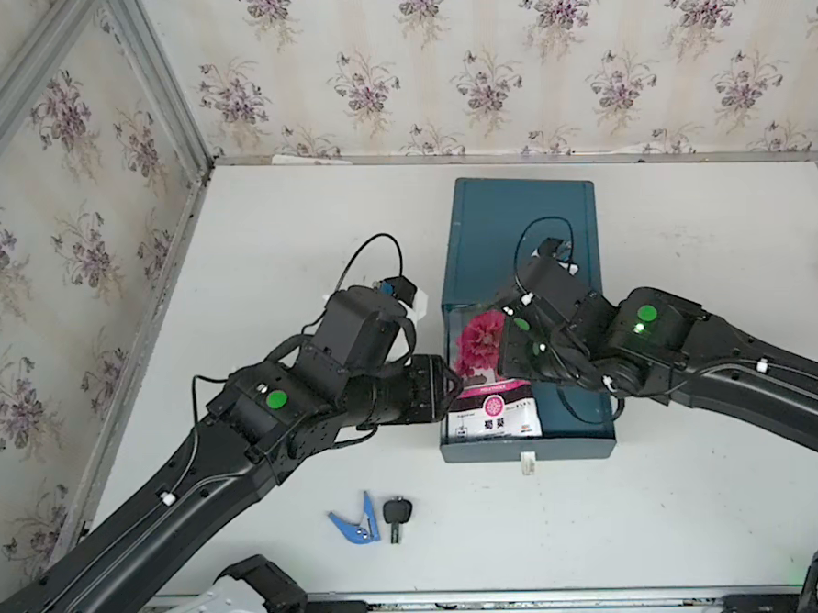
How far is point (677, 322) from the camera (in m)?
0.530
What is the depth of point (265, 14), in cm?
104.3
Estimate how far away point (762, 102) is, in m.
1.190
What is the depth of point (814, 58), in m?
1.114
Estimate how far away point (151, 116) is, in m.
1.107
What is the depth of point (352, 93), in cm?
116.1
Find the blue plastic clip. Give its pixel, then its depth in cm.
(366, 531), 80.1 cm
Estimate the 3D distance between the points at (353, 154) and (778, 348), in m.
0.916
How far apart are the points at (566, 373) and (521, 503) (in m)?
0.338
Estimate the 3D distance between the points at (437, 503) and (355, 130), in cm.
66.1
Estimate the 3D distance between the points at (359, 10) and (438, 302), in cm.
52.0
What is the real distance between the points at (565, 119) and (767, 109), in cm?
35.7
